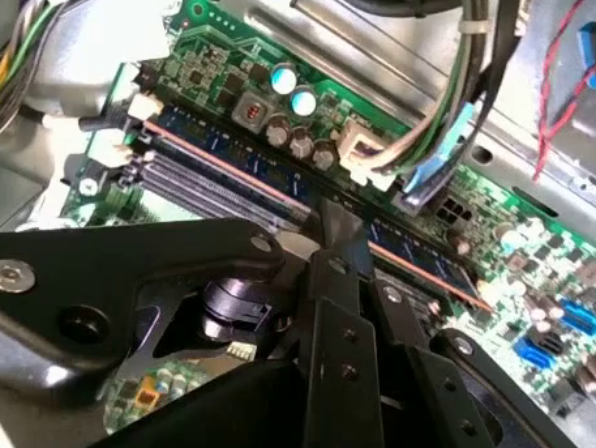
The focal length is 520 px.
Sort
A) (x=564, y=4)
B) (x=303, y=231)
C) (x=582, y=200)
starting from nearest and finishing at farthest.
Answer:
(x=303, y=231) < (x=564, y=4) < (x=582, y=200)

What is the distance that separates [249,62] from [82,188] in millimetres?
78

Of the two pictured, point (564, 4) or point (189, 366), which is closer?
point (564, 4)

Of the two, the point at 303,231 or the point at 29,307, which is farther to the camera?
the point at 303,231

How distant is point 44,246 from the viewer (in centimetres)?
8.0

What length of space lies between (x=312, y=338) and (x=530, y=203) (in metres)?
0.150

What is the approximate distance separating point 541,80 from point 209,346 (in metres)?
0.161

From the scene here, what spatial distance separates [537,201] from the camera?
0.685ft

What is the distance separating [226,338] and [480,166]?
0.458ft

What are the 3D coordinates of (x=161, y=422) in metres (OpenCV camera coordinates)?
(-0.018, 0.026, 0.066)

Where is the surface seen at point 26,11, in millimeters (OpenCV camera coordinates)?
(-84, -66, 165)

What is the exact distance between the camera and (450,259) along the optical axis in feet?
0.657

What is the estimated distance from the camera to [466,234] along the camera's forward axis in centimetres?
20.8

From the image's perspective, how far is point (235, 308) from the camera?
4.21 inches

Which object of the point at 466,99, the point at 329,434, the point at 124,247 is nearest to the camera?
the point at 329,434

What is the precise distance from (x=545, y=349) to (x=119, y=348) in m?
0.208

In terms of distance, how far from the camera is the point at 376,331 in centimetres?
11.1

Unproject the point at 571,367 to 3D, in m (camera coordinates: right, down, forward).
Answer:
(0.131, 0.069, 0.239)

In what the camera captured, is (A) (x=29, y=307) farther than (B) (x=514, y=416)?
No

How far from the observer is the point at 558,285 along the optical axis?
0.718 feet

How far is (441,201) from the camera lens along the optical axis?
18.7 centimetres

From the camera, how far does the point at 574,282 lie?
0.219 meters

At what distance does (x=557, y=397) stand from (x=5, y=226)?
0.247 meters
